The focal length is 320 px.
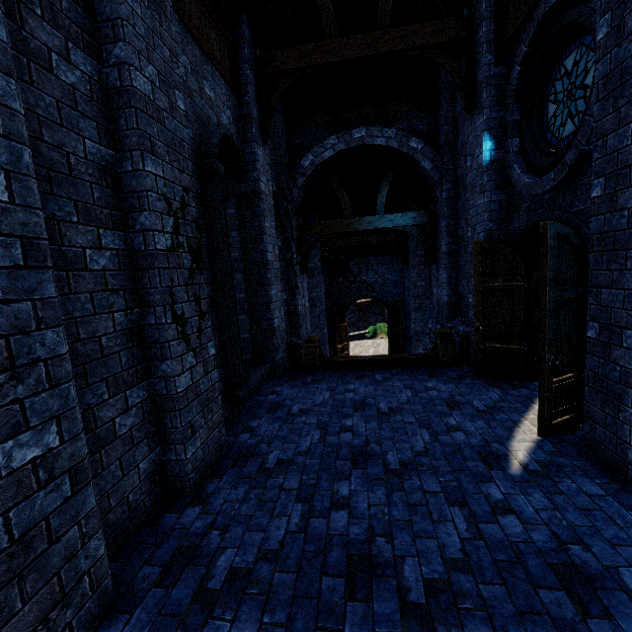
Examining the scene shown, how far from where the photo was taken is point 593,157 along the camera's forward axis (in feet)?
10.7

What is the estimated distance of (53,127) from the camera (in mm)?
2420

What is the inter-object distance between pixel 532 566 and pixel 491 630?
659mm

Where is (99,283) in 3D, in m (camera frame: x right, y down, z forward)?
(-1.89, -0.28, 2.75)

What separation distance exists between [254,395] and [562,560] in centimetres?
497

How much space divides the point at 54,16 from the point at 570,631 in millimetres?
5638

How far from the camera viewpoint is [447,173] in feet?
28.8

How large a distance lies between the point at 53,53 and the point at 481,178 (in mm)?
6513

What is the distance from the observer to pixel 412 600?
2189 mm

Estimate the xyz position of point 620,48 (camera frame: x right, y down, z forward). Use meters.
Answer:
(2.78, -2.43, 2.88)

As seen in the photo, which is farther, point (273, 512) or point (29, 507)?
point (273, 512)

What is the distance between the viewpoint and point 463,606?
6.97 ft

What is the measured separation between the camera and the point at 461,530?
273 cm

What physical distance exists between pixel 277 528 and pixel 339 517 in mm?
576

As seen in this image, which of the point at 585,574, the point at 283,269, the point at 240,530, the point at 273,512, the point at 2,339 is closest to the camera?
the point at 2,339

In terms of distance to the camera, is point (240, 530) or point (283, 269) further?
point (283, 269)

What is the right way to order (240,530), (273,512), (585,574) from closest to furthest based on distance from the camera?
1. (585,574)
2. (240,530)
3. (273,512)

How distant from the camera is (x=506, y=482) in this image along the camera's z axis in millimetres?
3271

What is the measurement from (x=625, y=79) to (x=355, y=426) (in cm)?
475

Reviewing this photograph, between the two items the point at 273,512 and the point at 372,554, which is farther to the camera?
the point at 273,512

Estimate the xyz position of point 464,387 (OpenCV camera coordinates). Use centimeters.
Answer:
(274, 132, 582)

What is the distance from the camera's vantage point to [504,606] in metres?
2.11

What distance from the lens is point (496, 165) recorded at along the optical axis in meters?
6.00
